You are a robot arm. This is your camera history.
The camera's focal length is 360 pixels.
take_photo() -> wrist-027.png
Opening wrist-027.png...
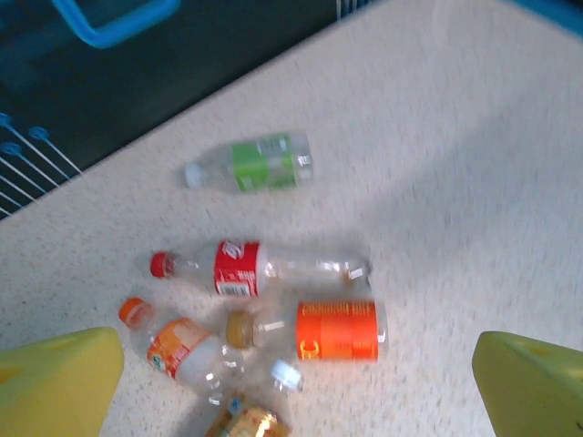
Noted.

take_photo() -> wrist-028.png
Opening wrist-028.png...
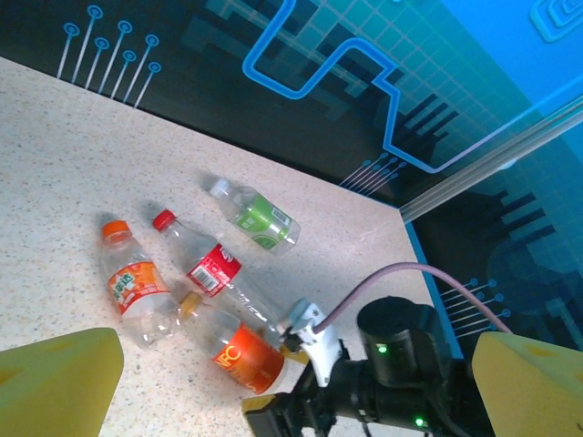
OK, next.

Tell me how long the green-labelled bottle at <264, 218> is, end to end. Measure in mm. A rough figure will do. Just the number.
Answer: 160
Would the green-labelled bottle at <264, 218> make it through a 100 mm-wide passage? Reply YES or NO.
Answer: YES
